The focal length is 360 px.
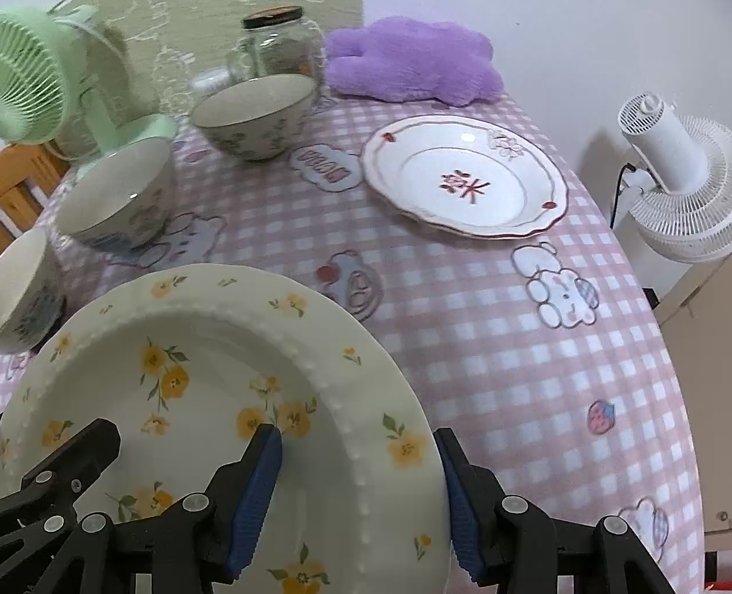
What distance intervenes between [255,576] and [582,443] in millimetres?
193

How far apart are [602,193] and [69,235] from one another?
904 millimetres

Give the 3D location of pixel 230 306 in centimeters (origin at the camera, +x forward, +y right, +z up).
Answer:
(12.6, -5.0, -0.3)

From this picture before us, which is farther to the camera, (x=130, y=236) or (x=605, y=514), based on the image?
(x=130, y=236)

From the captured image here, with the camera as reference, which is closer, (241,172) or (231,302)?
(231,302)

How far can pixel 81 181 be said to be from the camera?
0.831 feet

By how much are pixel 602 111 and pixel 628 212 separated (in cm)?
20.0

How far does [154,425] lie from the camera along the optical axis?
12.5 centimetres

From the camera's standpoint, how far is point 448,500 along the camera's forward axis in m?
0.086

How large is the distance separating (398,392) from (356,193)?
231 mm

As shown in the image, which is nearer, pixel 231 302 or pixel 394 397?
pixel 394 397

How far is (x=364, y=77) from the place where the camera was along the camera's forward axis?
381mm

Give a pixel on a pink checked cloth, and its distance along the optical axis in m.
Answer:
(501, 354), 0.213 m

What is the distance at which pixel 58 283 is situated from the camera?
8.65 inches

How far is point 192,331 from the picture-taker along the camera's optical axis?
0.129 meters

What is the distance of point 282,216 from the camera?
0.951 feet

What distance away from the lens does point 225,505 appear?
0.227ft

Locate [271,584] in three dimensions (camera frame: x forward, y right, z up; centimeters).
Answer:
(9.0, -3.2, -9.8)
